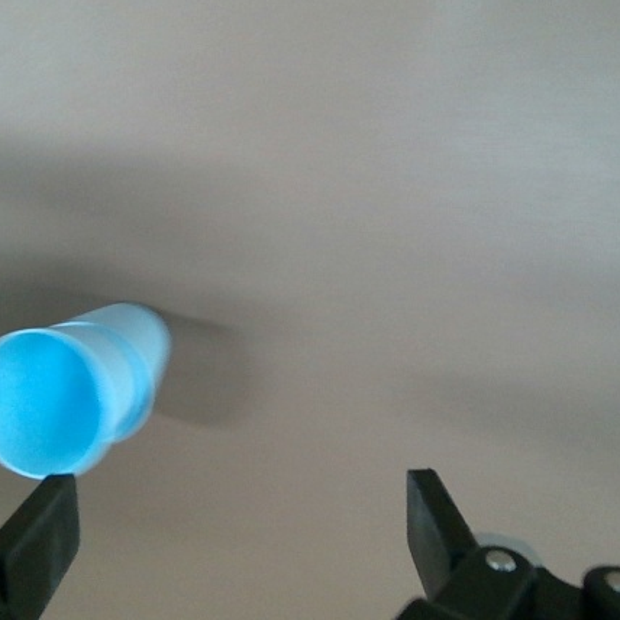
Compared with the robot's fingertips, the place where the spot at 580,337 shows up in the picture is higher.
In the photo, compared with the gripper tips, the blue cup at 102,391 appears higher.
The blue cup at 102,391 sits 13.1 cm from the gripper's fingertips.
